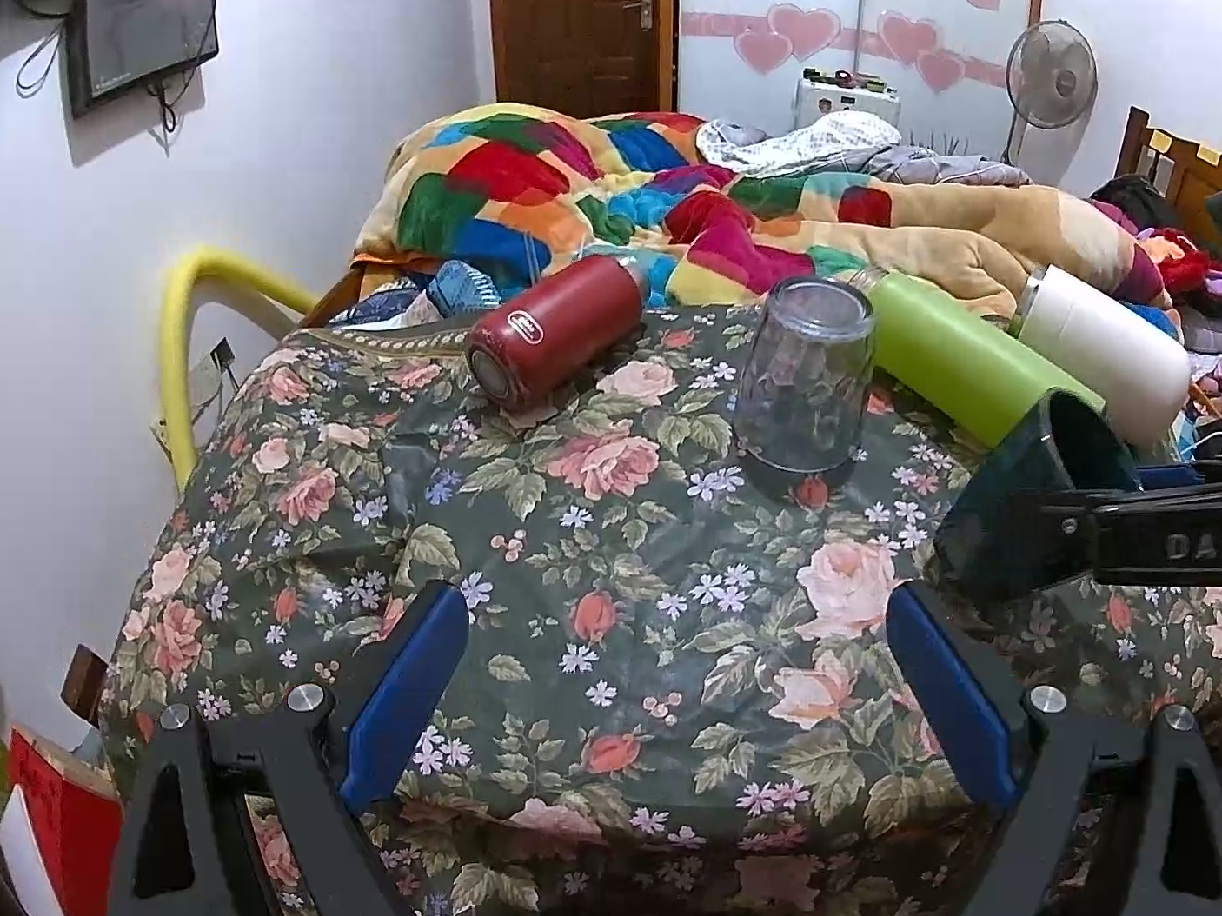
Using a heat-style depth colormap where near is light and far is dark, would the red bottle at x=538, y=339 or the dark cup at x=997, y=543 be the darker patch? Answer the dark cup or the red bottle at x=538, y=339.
the red bottle

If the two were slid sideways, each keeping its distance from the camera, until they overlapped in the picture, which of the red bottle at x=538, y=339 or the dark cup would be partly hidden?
the red bottle

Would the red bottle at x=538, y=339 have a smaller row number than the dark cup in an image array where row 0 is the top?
yes

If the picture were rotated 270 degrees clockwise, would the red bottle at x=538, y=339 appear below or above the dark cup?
below

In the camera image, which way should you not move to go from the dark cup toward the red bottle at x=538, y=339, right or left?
right

